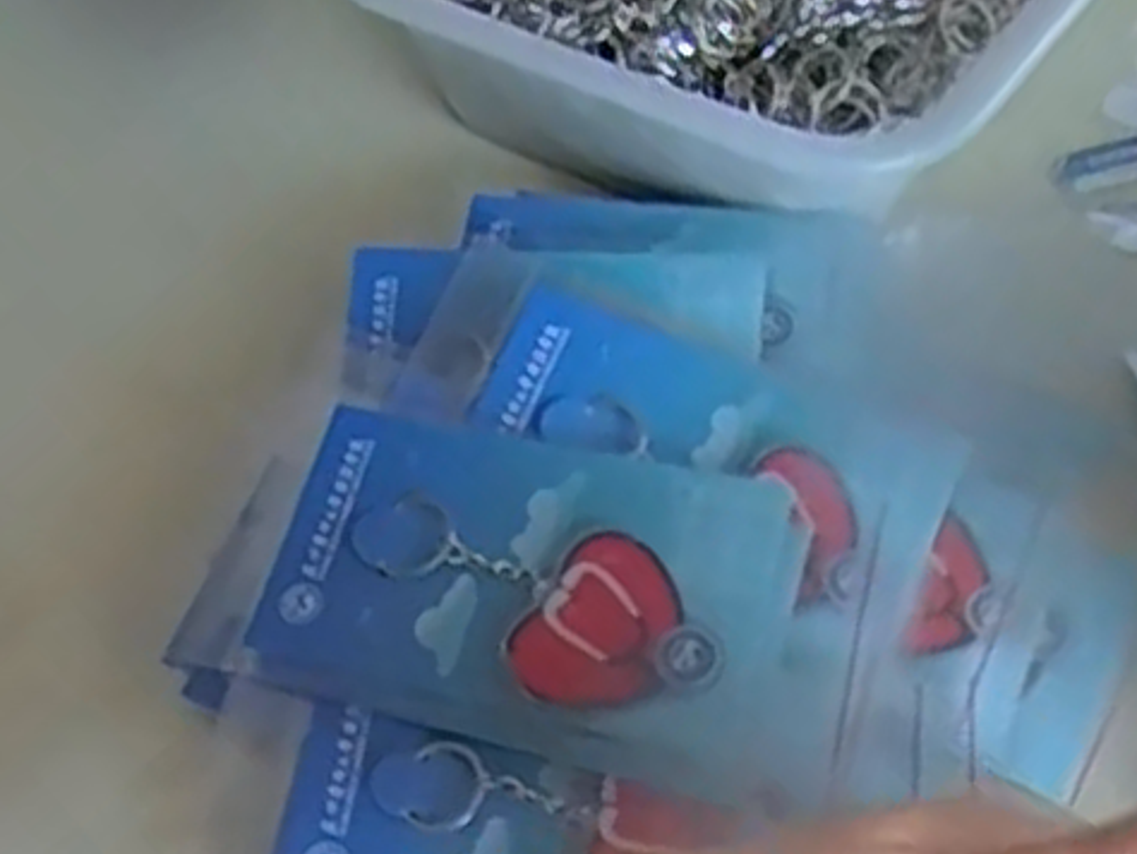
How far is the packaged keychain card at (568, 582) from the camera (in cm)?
42.8
